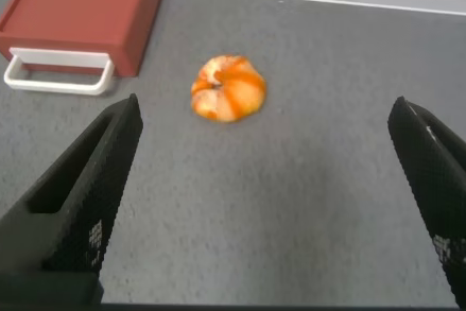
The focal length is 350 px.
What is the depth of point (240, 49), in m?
0.554
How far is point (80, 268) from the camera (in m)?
0.080
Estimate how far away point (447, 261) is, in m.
0.090
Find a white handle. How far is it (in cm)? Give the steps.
Location: (27, 55)
Edges: (6, 68), (112, 75)
Size in pixels = sqrt((112 - 6)**2 + (75 - 68)**2) = 106 px
Actual size ~ 15.6 cm
Distance from the camera = focal length * actual size / size in pixels = 350 * 15.6 / 106 = 51.5 cm
